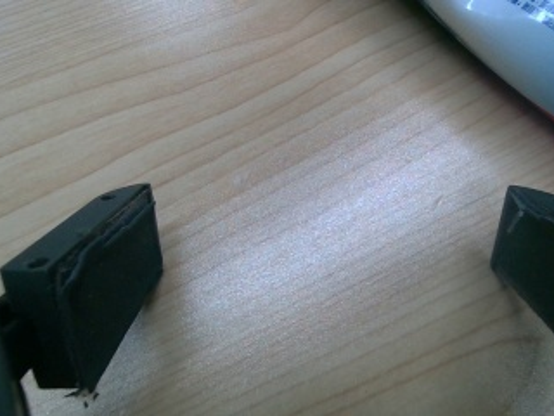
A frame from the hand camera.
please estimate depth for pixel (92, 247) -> About 67 mm
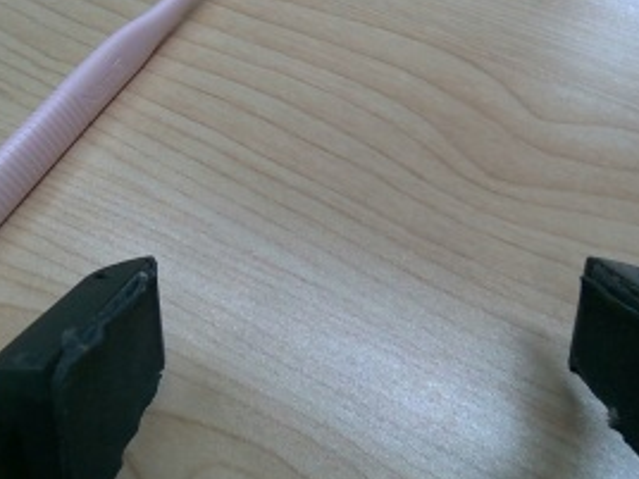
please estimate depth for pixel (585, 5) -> About 166 mm
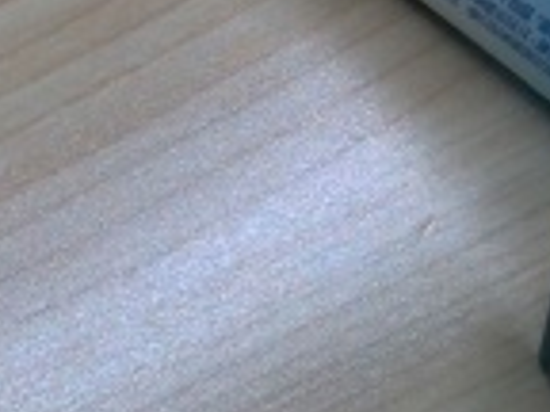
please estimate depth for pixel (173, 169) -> About 115 mm
